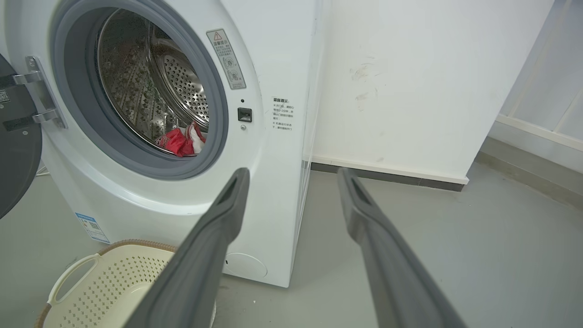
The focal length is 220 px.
Compared with the spot at pixel <518, 117>, is the scuffed white wall @ <410, 77> closer to the camera? Yes.
Which one is more distant from the lens: the spot at pixel <155, 211> or the spot at pixel <391, 257>? The spot at pixel <155, 211>.
I want to know how far the spot at pixel <444, 215> is from the camera. (Unit: inches) 34.0 inches.
Estimate depth: the spot at pixel <274, 310>. (Unit: inches) 21.9 inches.
Checking: how far is the spot at pixel <444, 215> from the scuffed white wall @ <410, 77> in inches? 21.5 inches.
Find the distance between the spot at pixel <253, 26> and the camera. (Unit: inches) 10.8 inches.
camera to the spot at pixel <199, 140> distance pls
(Unit: inches) 21.4 inches.
